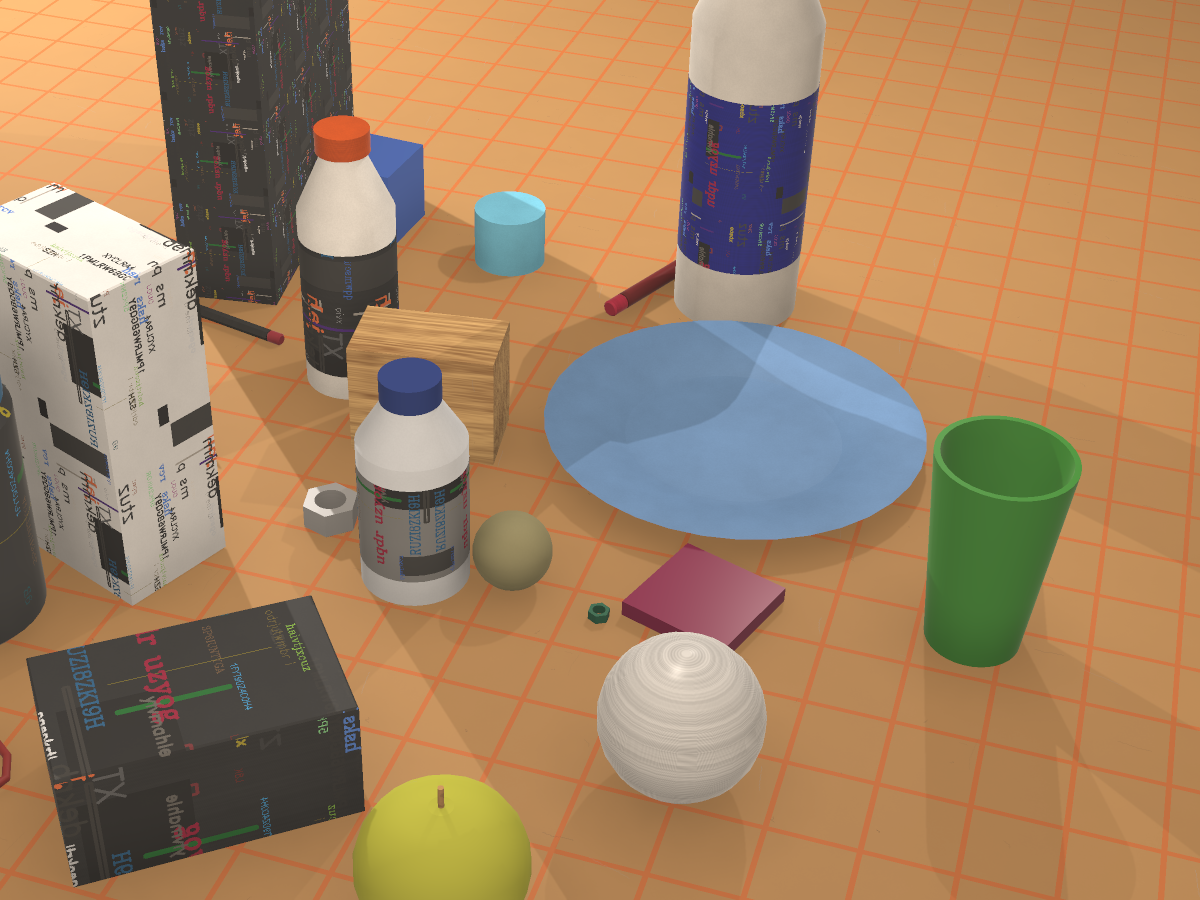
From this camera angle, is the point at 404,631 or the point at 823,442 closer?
the point at 404,631

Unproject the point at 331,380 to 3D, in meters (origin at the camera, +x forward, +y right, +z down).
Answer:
(1.047, -0.152, -0.039)

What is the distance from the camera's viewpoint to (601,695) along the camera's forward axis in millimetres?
793

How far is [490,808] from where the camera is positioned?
72.0cm

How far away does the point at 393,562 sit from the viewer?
0.894 m

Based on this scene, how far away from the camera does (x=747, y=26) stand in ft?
3.338

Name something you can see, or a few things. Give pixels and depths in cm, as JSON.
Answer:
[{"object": "bottle", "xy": [343, 248], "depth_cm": 99.6}, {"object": "plate", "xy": [735, 430], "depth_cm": 103.4}]

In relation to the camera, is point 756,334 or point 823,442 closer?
point 823,442

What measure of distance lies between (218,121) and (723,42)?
29.4 centimetres

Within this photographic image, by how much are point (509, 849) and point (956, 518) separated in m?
0.263

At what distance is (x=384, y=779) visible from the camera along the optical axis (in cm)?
81.4

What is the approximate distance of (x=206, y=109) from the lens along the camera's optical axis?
1.061 m

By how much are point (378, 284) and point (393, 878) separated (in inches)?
16.04

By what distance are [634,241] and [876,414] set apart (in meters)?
0.249

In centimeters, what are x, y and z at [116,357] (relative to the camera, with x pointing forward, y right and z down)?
(82.7, -21.7, -4.1)

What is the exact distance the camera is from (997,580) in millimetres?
848

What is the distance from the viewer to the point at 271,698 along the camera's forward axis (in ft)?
2.506

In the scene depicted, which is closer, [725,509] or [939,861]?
[939,861]
